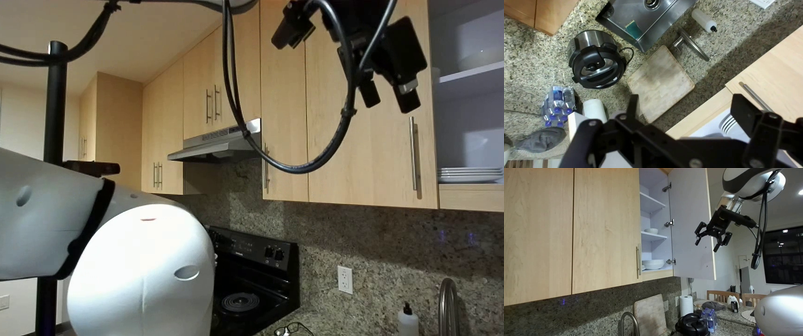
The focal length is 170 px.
Q: From where this photo was taken, how far away is the spot at pixel (x=784, y=24) in cm? Round it. Spell it out.
A: Seventy-eight centimetres.
Q: Guess how far the cutting board at pixel (x=661, y=81) is from the lens. Measure in cm. Round it. Spell it out.
A: One hundred six centimetres.
Q: In this picture, how far from the camera is the faucet at pixel (x=693, y=44) in cm? Round it. Spell it out.
A: Seventy-eight centimetres.
Q: between the spot at pixel (x=735, y=79) and the pressure cooker at pixel (x=597, y=60) which is further from camera
A: The pressure cooker at pixel (x=597, y=60).
